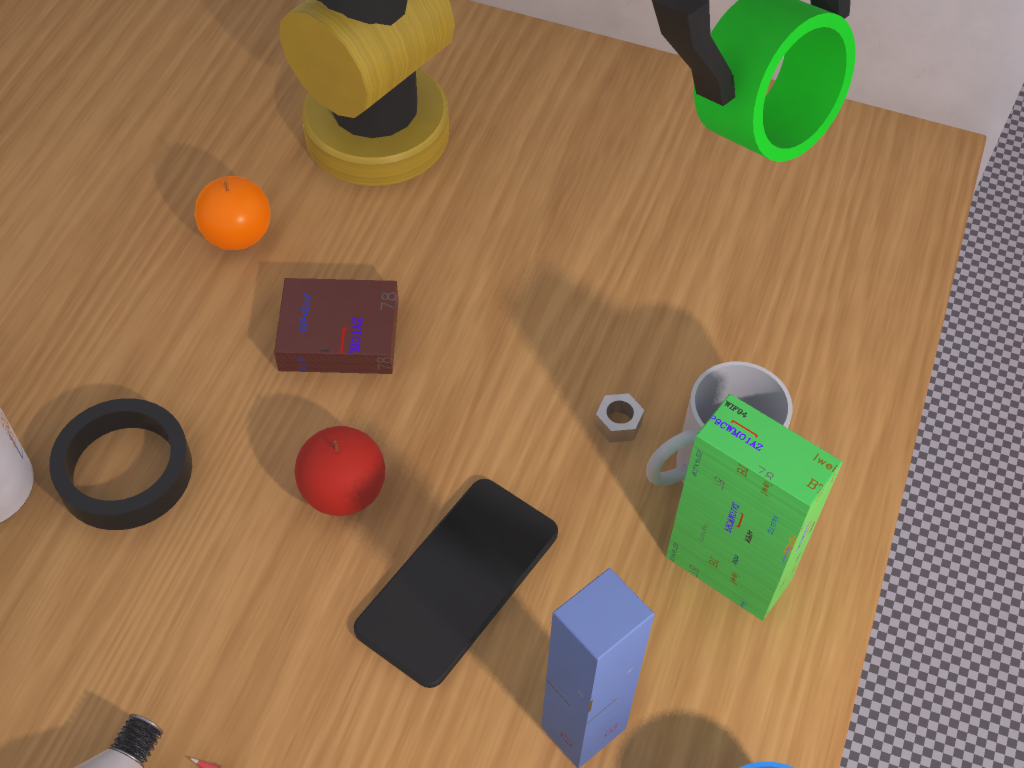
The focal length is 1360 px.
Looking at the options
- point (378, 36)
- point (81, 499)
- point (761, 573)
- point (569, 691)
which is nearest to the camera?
point (569, 691)

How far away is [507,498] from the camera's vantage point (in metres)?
1.00

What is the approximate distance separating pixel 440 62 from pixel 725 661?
622 mm

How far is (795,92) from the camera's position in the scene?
869 millimetres

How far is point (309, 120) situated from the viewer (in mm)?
1169

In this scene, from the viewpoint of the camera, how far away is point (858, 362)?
3.545 feet

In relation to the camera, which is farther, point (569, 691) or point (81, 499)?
point (81, 499)

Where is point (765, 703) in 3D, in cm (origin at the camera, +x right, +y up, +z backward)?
(17.2, -21.7, -92.4)

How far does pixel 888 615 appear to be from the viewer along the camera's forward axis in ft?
6.51

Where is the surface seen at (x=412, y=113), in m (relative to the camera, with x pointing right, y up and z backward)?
(-0.085, 0.231, -1.165)

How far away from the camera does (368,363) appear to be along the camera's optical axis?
41.52 inches

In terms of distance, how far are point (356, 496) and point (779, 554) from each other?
0.29m

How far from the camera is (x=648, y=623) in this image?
761 millimetres

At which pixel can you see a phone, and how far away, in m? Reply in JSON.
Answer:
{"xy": [455, 582], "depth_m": 0.960}

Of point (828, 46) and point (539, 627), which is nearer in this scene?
point (828, 46)

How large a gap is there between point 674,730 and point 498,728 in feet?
0.39

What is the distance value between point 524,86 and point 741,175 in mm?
216

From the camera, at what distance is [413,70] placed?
1110 millimetres
